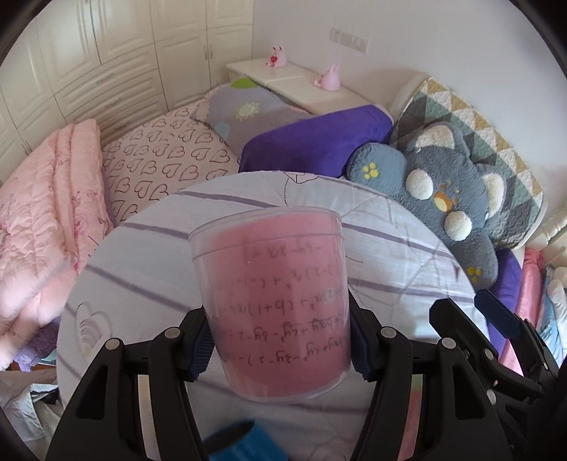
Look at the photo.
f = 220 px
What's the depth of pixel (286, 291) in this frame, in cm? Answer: 7.3 centimeters
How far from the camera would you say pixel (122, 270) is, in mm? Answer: 189 millimeters
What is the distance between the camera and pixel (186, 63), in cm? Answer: 116.3 centimeters
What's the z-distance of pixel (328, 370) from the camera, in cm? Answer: 7.4 centimeters
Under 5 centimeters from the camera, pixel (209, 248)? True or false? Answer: False
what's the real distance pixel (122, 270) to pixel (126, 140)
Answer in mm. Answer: 1195 millimeters
